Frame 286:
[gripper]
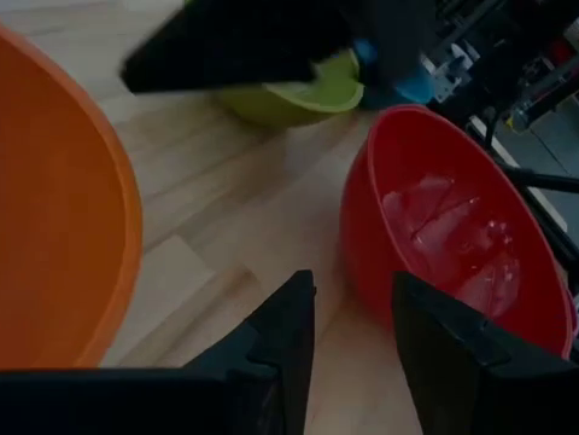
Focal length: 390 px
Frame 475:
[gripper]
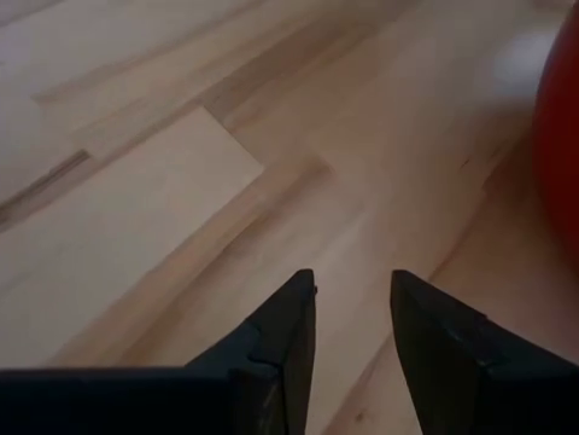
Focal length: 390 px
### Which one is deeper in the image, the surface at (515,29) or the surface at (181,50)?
The surface at (515,29).

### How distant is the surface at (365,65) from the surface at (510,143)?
About 10.2 cm.

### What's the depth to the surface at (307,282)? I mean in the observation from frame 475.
About 9.5 cm.

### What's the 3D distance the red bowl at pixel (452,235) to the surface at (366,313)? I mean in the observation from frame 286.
About 13.2 cm.

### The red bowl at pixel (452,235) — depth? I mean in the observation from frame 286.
About 39.8 cm.

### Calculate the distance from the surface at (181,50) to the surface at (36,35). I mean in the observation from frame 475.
About 5.6 cm.

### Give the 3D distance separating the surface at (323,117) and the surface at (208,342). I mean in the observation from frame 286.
About 21.8 cm.

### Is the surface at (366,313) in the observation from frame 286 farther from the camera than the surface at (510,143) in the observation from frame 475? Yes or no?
Yes.

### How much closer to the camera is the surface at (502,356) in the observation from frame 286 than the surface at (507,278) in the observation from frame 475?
13.8 cm.

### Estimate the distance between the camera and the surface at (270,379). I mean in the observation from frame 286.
About 5.3 cm.

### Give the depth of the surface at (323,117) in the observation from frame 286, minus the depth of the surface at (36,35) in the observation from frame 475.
19.2 cm.

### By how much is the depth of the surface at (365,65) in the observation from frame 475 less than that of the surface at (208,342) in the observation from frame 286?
5.0 cm.

